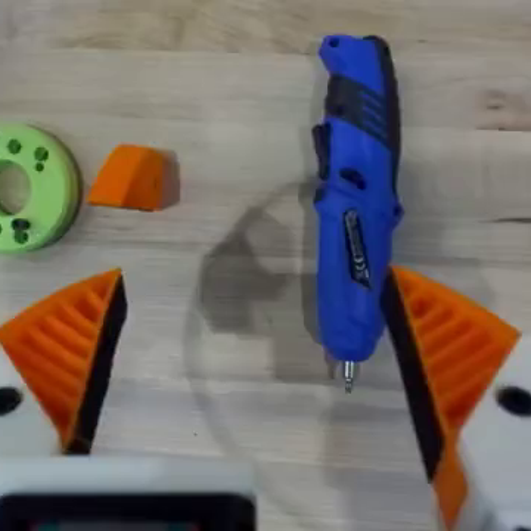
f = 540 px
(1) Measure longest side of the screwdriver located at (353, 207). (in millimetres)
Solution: Looks like 201 mm.
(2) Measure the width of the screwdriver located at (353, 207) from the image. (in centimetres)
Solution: It measures about 5.4 cm.
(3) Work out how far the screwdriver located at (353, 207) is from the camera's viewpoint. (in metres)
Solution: Approximately 0.329 m.
